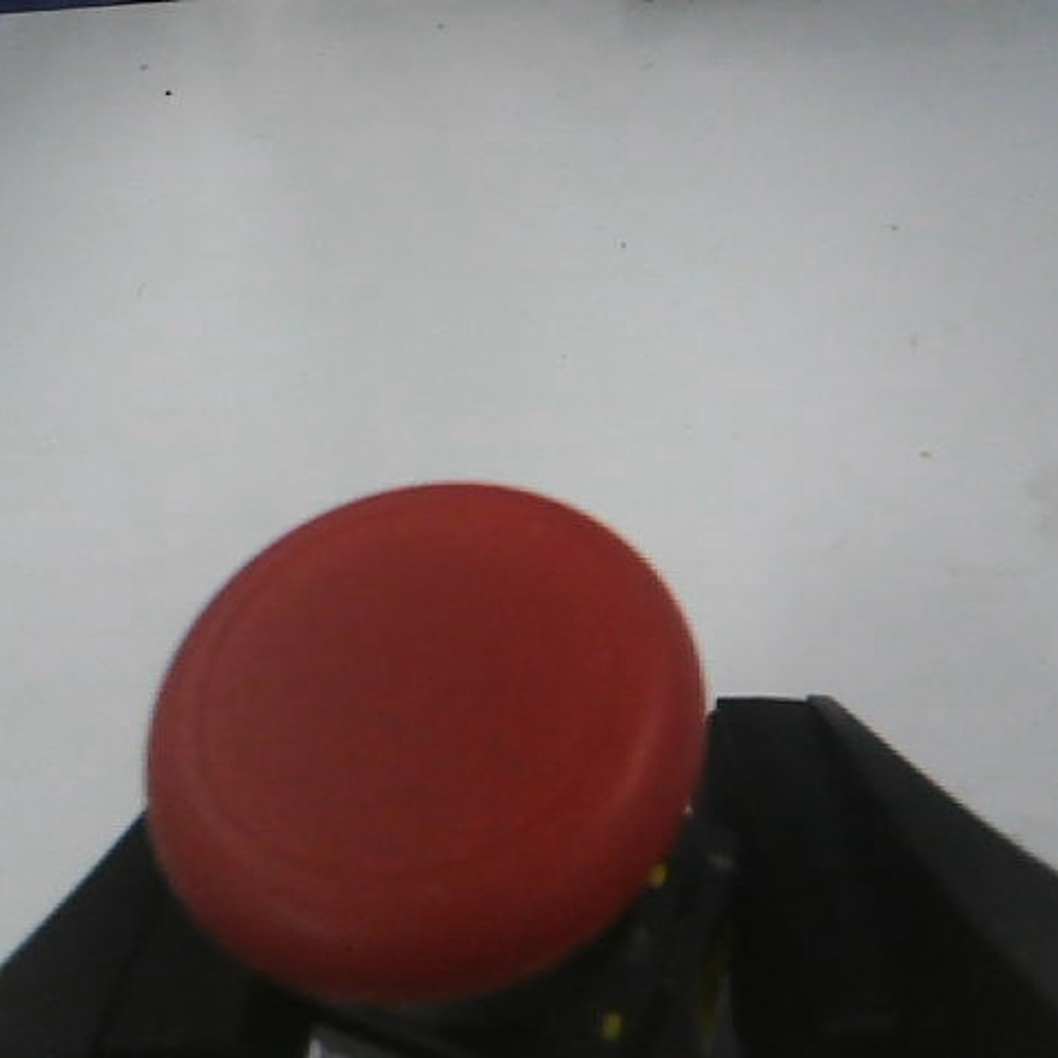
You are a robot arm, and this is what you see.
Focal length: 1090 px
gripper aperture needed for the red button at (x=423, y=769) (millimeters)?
Maybe 39 mm.
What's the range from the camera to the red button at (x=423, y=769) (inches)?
Looks like 2.9 in.
